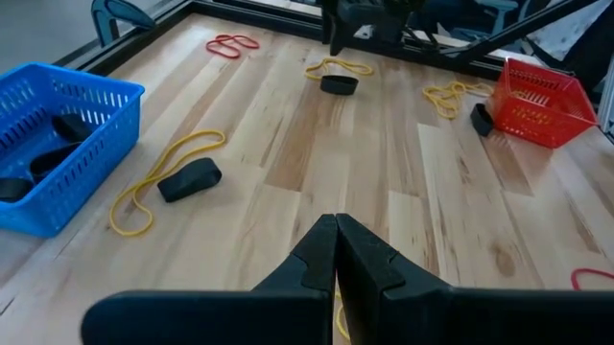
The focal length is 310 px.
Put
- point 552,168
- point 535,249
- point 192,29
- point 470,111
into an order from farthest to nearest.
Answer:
1. point 192,29
2. point 470,111
3. point 552,168
4. point 535,249

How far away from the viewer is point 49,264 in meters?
0.219

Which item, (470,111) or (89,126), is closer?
(89,126)

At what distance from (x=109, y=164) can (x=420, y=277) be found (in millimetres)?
295

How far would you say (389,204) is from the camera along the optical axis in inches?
12.30

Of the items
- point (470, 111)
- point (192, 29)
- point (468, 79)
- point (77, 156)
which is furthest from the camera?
point (468, 79)

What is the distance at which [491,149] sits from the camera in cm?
41.1

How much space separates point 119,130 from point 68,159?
0.061 metres

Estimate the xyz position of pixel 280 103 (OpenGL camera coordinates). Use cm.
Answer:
(-3.7, 9.5, -40.9)

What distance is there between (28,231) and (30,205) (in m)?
0.045

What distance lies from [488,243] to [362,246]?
0.275 m

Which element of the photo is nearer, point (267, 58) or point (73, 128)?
point (73, 128)

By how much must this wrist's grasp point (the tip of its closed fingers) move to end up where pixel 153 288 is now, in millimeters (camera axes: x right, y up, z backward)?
(-121, -62, -110)

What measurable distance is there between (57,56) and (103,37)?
203.4 cm

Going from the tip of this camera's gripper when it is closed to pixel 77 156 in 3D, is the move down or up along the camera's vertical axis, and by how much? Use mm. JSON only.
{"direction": "up", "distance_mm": 32}

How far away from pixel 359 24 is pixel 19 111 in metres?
0.371

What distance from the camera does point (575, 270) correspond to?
0.290 meters

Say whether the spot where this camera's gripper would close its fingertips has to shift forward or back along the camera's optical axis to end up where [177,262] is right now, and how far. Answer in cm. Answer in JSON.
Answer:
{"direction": "forward", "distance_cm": 12.6}

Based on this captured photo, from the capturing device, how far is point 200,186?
0.280 meters

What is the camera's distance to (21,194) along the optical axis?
236 millimetres

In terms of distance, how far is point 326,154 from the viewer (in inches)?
13.82

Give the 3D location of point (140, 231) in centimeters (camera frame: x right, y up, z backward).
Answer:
(-13.5, -4.5, -24.8)

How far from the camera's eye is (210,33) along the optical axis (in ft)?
1.720

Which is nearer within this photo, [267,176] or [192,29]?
[267,176]

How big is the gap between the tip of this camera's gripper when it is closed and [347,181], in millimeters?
219

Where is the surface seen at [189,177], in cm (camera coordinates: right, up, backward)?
(-10.5, -0.2, -27.2)

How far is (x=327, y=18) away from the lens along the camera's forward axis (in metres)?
0.474
